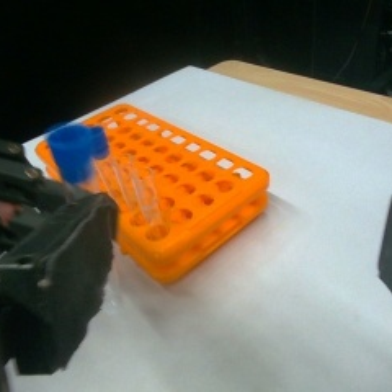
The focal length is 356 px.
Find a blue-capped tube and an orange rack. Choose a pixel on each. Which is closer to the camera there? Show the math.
Blue-capped tube: pixel (72, 152), depth ≈ 13.4 cm
Orange rack: pixel (191, 188), depth ≈ 30.0 cm
Compare the depths: 13.4 < 30.0
Closer: blue-capped tube
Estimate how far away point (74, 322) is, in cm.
7.6
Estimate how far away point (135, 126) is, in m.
0.395
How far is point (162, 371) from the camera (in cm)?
23.1
